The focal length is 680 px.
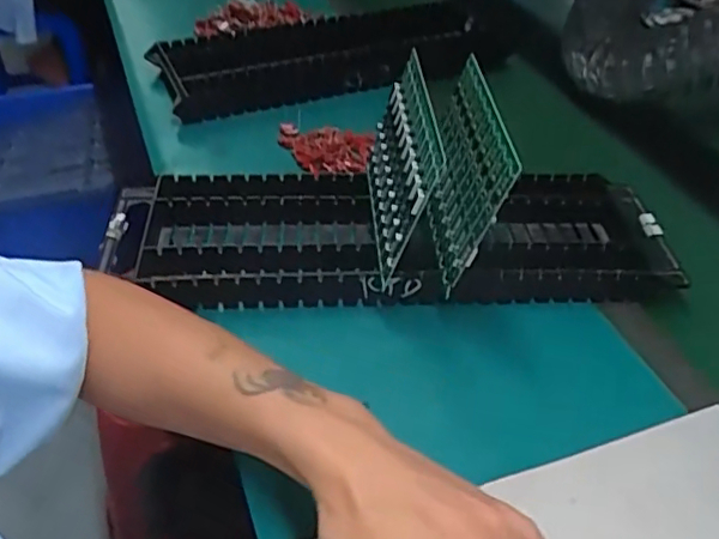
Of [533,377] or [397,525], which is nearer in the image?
[397,525]

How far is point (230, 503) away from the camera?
3.471 feet

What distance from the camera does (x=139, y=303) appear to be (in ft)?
1.38

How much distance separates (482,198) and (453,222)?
0.159ft

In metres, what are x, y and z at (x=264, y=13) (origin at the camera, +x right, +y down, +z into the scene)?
(-0.113, -0.305, 0.807)

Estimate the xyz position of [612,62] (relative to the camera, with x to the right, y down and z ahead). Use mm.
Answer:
(267, -218, 713)

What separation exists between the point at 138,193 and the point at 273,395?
0.29 m

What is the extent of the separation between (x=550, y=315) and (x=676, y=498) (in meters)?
0.15

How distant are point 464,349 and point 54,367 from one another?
274mm

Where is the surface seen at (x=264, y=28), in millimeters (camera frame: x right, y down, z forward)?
(-113, -286, 801)

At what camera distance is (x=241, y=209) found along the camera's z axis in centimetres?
56.8

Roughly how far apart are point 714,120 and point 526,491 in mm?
516

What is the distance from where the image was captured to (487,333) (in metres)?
0.50

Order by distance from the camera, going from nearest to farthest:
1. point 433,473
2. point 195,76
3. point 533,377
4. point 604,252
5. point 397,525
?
1. point 397,525
2. point 433,473
3. point 533,377
4. point 604,252
5. point 195,76

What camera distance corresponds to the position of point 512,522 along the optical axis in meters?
0.36

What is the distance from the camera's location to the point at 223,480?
1063mm

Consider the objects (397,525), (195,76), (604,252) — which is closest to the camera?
(397,525)

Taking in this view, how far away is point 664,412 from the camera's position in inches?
18.06

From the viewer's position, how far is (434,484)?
33.3 cm

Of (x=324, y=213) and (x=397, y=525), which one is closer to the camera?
(x=397, y=525)

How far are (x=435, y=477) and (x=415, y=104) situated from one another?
281 millimetres

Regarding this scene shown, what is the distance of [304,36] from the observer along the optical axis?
0.79m

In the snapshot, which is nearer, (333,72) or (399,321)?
(399,321)
